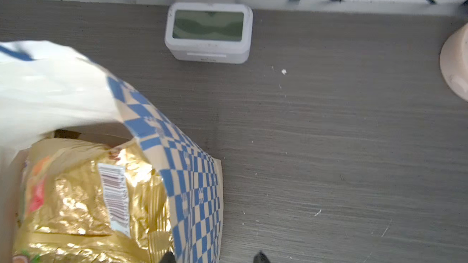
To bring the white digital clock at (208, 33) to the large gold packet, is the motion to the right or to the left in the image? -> left
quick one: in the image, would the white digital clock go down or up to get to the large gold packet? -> down
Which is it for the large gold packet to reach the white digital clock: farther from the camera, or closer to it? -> farther
